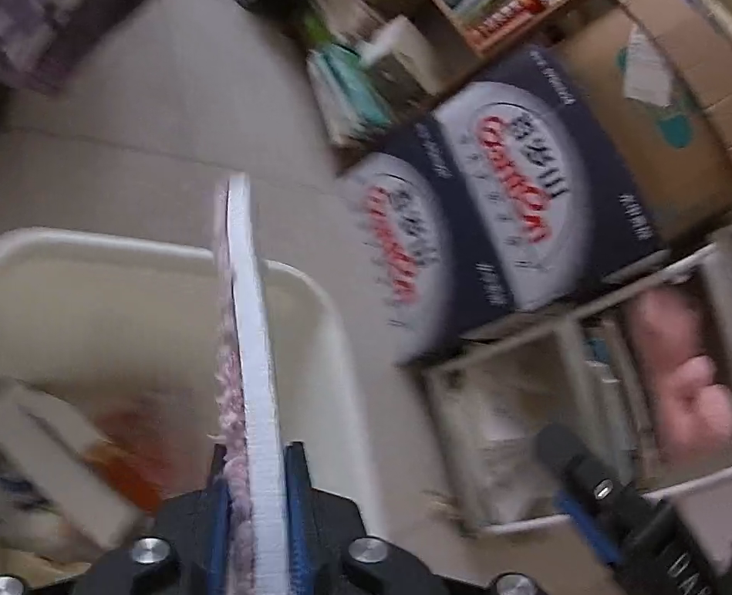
distance from the thin board at pixel (255, 373) to the white bin at pixel (146, 265) (cm)?
15 cm

does the white bin at pixel (146, 265) exceed 30 cm in distance from the camera
No

Which one is less deep in the scene, the thin board at pixel (255, 373) or point (99, 390)?
The thin board at pixel (255, 373)

How far does the camera sit from point (631, 242) (cm)?
56 cm

